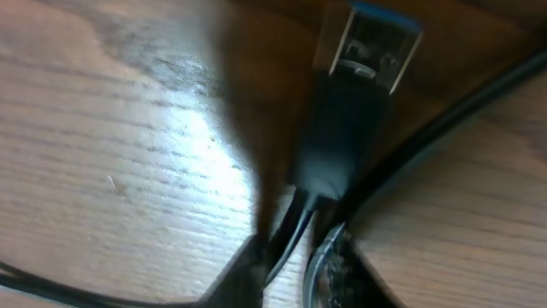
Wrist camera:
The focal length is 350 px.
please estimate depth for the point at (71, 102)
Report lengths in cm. Around 7.9 cm
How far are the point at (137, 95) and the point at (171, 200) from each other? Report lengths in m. Around 0.031 m
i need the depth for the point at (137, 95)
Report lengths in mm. Around 76 mm
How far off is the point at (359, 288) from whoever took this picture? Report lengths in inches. Around 2.7 in
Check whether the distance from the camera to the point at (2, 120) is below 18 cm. Yes
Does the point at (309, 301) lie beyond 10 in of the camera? No
